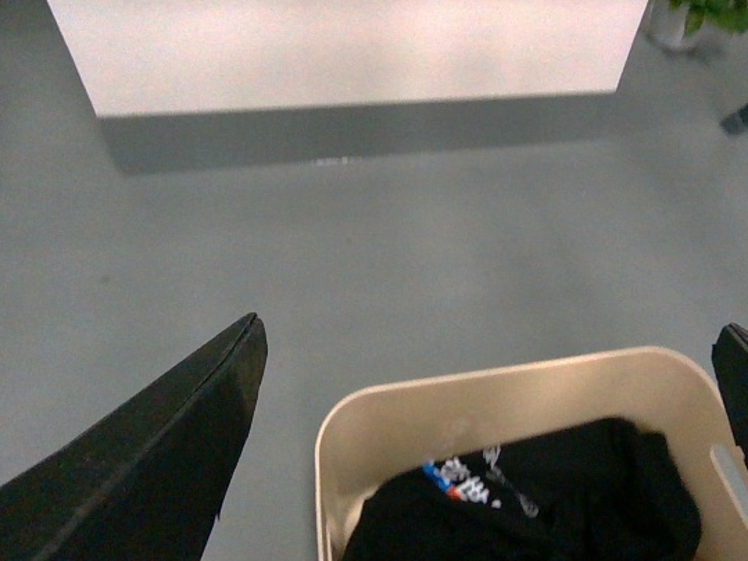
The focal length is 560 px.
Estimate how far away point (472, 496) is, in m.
0.576
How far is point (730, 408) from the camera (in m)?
0.096
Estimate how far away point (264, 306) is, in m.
0.784
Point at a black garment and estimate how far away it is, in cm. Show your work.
Location: (594, 490)
Endpoints: (379, 489), (684, 489)
Apparent size = 684 - 379 = 305 px
True size ≈ 30.4 cm
Distance = focal length · true size / apparent size = 560 · 30.4 / 305 = 55.8 cm
